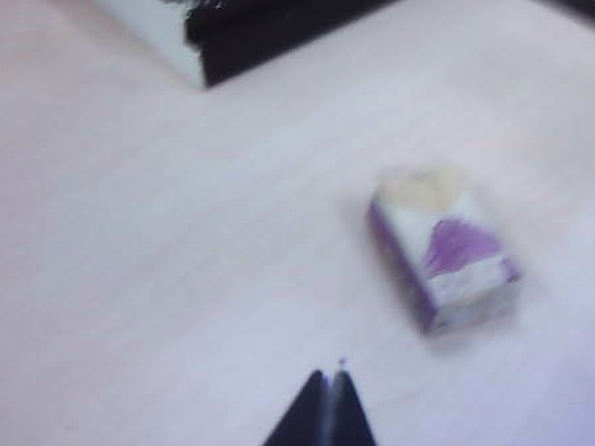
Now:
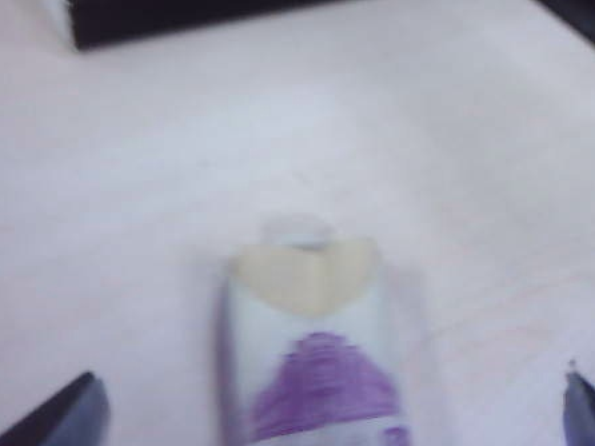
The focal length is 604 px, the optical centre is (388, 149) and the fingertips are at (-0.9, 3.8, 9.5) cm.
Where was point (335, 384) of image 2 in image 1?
[463, 244]
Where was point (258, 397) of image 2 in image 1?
[423, 257]
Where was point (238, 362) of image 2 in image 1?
[403, 242]
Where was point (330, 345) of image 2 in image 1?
[453, 225]
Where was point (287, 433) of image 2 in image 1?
[446, 272]
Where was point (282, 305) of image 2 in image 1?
[418, 209]
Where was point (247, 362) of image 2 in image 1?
[409, 241]
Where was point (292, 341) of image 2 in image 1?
[431, 226]
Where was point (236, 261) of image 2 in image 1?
[378, 191]
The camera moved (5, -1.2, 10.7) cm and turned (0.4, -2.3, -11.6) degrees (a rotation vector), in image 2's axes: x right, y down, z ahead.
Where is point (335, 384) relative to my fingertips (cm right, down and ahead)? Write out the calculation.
Same point in image 1: (463, 244)
Lens distortion: small
Corrected for the turn = (463, 244) rotated by (-0.4, 2.3, 11.6) degrees = (466, 264)
Shift in x = 466 - 335 = 131 px
Pixels from centre = 466 - 388 = 78 px
Depth = (focal length * move right - pixels from centre * move ahead) / shift = (604 * 5 - 78 * 10.7) / 131 = (3020 - 834.6) / 131 = 2185.4 / 131 = 16.7 cm
Right of the camera = (x - centre x) * depth / focal length = (335 - 388) * 16.7 / 604 = -1.5 cm
Down from the camera = (y - centre y) * depth / focal length = (384 - 149) * 16.7 / 604 = 6.5 cm
From the fingertips = (right, down, depth) - fingertips = (-1.5, 6.5, 16.7) - (-0.9, 3.8, 9.5) = (-0.6, 2.7, 7.2) cm
Would the fingertips close on that exact spot? no
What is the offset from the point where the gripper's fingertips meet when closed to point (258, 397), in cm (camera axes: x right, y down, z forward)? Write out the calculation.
Same point in image 1: (423, 257)
Lens distortion: small
Corrected for the turn = (423, 257) rotated by (-0.4, 2.3, 11.6) degrees = (424, 269)
Shift in x = 424 - 258 = 166 px
Pixels from centre = 424 - 388 = 36 px
Depth = (focal length * move right - pixels from centre * move ahead) / shift = (604 * 5 - 36 * 10.7) / 166 = (3020 - 385.2) / 166 = 2634.8 / 166 = 15.9 cm
Right of the camera = (x - centre x) * depth / focal length = (258 - 388) * 15.9 / 604 = -3.4 cm
Down from the camera = (y - centre y) * depth / focal length = (397 - 149) * 15.9 / 604 = 6.5 cm
From the fingertips = (right, down, depth) - fingertips = (-3.4, 6.5, 15.9) - (-0.9, 3.8, 9.5) = (-2.5, 2.7, 6.4) cm
Would the fingertips close on that exact spot? no
